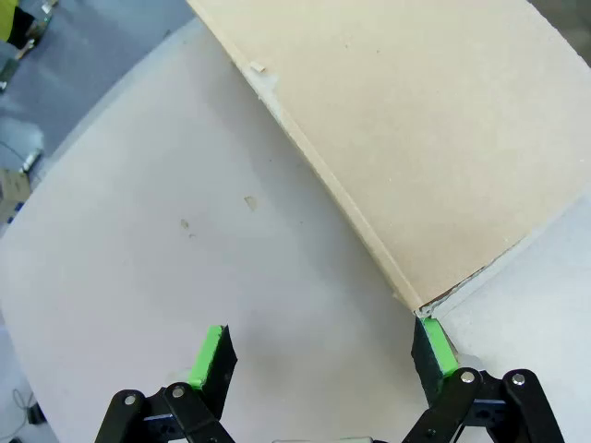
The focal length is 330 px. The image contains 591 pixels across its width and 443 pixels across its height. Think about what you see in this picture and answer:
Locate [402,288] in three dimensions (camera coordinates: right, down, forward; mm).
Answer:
(43, 25, 130)

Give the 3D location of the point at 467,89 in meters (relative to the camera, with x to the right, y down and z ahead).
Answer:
(0.081, -0.065, 0.135)

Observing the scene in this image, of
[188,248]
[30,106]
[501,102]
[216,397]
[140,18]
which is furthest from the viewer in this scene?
[30,106]

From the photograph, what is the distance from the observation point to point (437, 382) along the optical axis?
98mm

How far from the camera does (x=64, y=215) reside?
301 millimetres

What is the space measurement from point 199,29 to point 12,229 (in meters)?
0.337

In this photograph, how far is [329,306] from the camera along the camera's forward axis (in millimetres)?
238

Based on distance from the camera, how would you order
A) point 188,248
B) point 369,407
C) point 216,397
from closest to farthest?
1. point 216,397
2. point 369,407
3. point 188,248

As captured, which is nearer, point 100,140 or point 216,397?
point 216,397

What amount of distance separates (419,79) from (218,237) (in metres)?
0.187

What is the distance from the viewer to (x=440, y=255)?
128 millimetres

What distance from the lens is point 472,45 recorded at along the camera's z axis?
0.449 feet

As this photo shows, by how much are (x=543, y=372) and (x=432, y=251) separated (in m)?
0.088

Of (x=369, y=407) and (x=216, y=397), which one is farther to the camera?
(x=369, y=407)

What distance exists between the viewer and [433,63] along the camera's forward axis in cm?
14.0

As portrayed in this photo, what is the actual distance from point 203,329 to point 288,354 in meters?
0.071

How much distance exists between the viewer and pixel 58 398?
0.278m

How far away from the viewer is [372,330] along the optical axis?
0.754 feet

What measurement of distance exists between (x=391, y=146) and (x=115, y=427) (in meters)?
0.147

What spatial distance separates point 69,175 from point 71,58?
1696 millimetres

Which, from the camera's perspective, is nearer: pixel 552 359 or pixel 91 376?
pixel 552 359

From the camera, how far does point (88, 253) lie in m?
0.287

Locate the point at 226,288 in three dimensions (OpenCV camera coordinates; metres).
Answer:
(-0.054, 0.048, 0.254)
